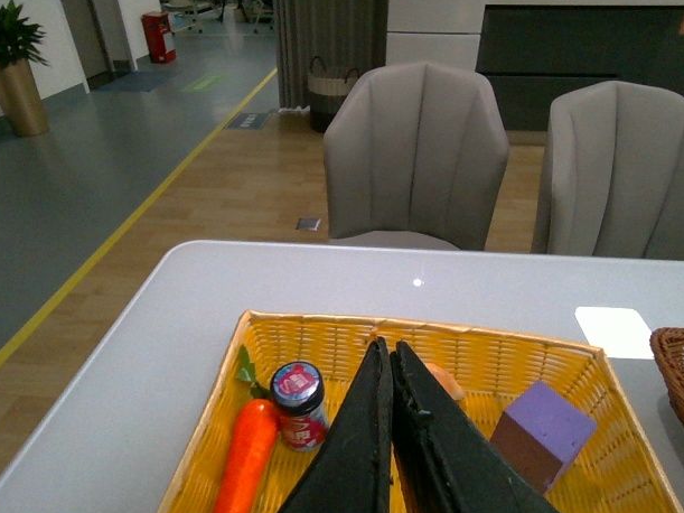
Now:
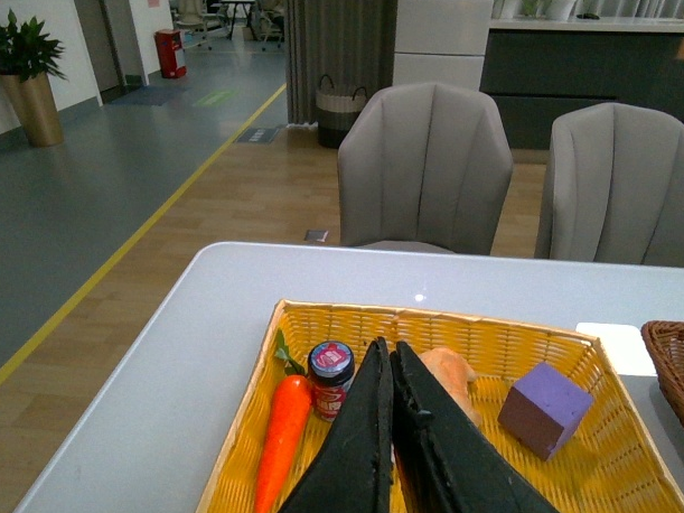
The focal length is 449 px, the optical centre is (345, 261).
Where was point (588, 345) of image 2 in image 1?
[590, 357]
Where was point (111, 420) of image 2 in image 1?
[56, 450]
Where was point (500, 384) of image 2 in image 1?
[492, 402]
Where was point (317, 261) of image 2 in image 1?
[296, 260]
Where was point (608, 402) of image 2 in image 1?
[613, 425]
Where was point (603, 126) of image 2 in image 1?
[605, 106]
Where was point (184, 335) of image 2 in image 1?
[146, 347]
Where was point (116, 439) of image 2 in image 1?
[60, 473]
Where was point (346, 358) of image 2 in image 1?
[313, 383]
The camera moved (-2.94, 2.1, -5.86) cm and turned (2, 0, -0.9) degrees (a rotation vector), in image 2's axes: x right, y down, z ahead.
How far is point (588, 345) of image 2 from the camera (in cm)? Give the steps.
In image 1: (590, 357)
Lens distortion: small
With the camera's turn undone = (590, 357) rotated by (-2, 0, 0.9) degrees = (590, 377)
Disparity in y = 377 - 345 = 32 px
Pixels from centre = 377 - 261 = 116 px
Depth = (focal length · move down - pixels from centre · move ahead) / disparity = (449 · 2.1 - 116 · (-5.86)) / 32 = (942.9 - (-679.76)) / 32 = 1622.66 / 32 = 50.7 cm
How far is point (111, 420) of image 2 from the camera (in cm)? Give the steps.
In image 1: (56, 450)
Lens distortion: small
With the camera's turn undone = (56, 450) rotated by (-2, 0, 0.9) degrees = (48, 464)
Disparity in x = 48 - 111 = -63 px
Pixels from centre = 48 - 345 = -297 px
Depth = (focal length · move right - pixels from centre · move ahead) / disparity = (449 · (-2.94) - (-297) · (-5.86)) / (-63) = (-1320.06 - 1740.42) / (-63) = -3060.48 / (-63) = 48.6 cm
